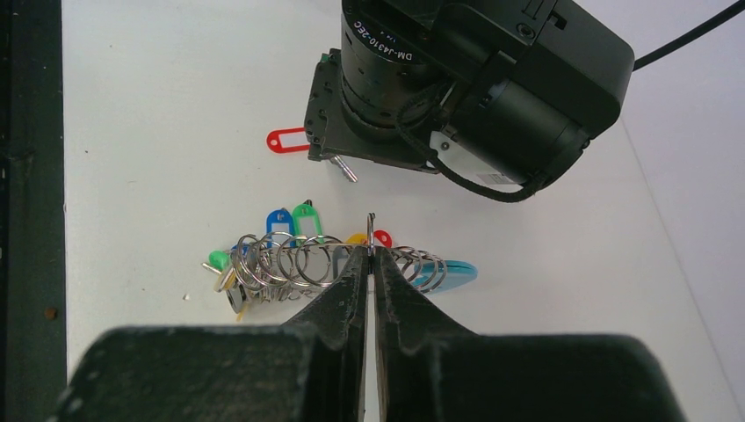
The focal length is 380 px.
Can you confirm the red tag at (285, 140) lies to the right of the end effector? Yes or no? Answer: No
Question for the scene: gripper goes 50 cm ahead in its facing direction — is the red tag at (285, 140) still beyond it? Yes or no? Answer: No
